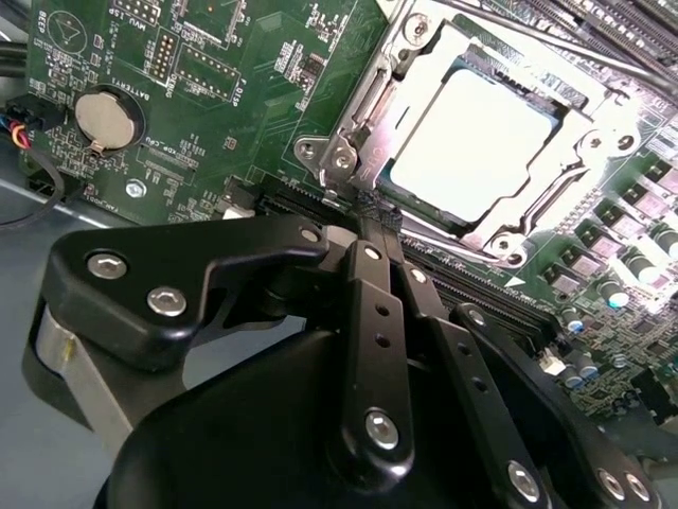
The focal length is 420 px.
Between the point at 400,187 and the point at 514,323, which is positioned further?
the point at 514,323

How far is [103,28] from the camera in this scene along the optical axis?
0.132 metres

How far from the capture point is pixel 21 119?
0.133 m

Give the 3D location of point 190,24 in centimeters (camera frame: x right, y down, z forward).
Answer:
(-4.6, -7.1, 13.0)

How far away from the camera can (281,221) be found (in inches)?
4.36

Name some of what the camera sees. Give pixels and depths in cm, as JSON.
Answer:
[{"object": "corner bracket", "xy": [337, 159], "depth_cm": 14.6}, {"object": "coin battery", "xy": [107, 118], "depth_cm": 14.2}, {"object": "silvery cpu cover", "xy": [577, 121], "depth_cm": 13.3}]

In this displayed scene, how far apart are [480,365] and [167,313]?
64 millimetres

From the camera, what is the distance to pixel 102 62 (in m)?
0.138

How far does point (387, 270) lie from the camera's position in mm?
112

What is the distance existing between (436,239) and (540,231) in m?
0.041

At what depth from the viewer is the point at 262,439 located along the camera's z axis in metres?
0.062

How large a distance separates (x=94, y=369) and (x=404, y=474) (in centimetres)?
5.0

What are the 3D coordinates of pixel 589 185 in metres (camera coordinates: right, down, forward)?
(0.089, -0.024, 0.148)

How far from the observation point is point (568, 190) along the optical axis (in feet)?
0.487

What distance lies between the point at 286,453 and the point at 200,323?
0.026 m

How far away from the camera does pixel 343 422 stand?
2.43 inches

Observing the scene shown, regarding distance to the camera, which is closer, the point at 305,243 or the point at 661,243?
the point at 305,243

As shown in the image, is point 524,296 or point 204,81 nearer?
point 204,81
